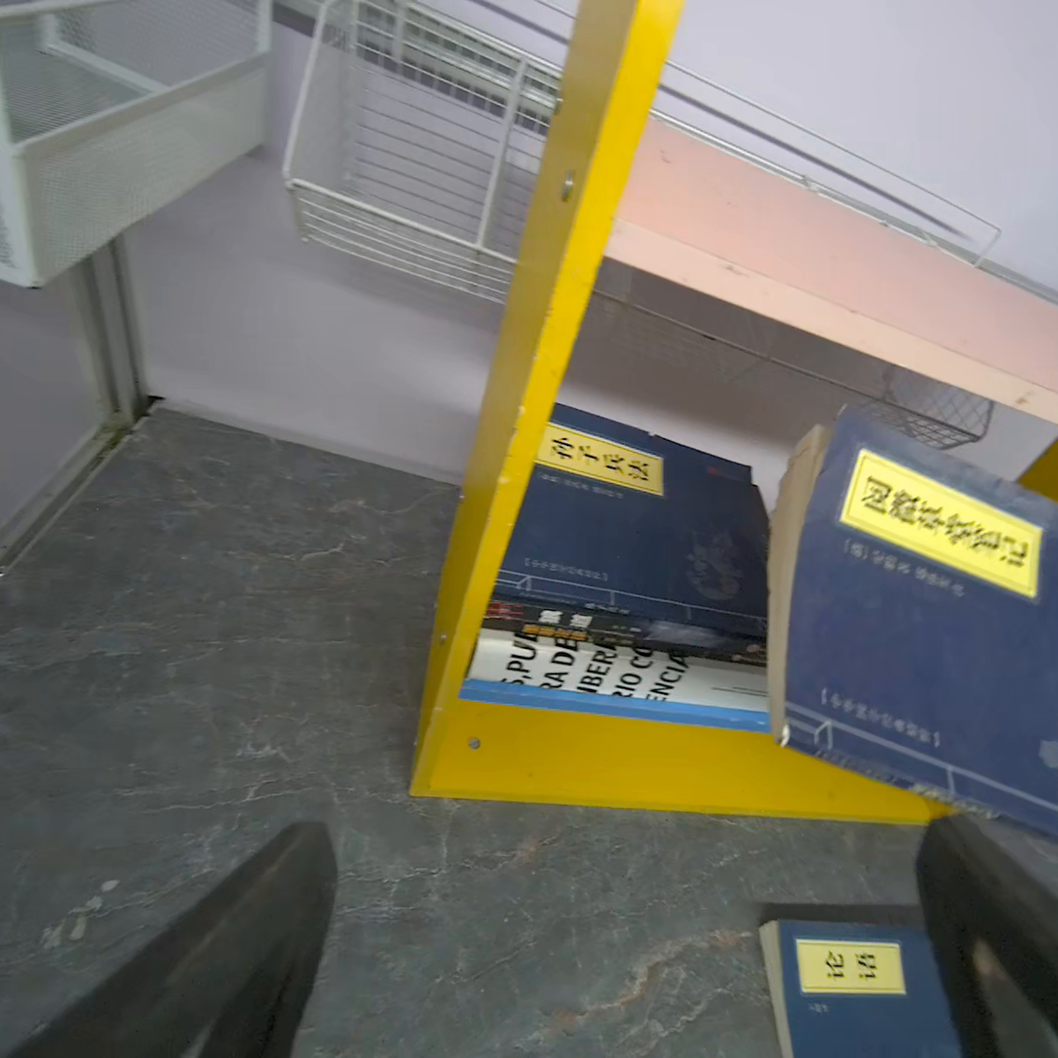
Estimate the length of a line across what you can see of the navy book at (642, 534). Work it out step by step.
Physical span ≈ 13.6 cm
Edges: (623, 644), (659, 437)
Span in pixels = √((659 − 623)² + (644 − 437)²) = 210 px
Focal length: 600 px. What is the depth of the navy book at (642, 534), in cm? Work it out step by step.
Depth = focal length × physical span ÷ span in pixels = 600 × 13.6 ÷ 210 = 38.9 cm
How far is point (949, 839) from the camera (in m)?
0.088
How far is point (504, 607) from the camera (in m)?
0.330
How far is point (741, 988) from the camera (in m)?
0.436
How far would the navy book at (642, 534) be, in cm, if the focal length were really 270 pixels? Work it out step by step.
Depth = focal length × physical span ÷ span in pixels = 270 × 13.6 ÷ 210 = 17.5 cm
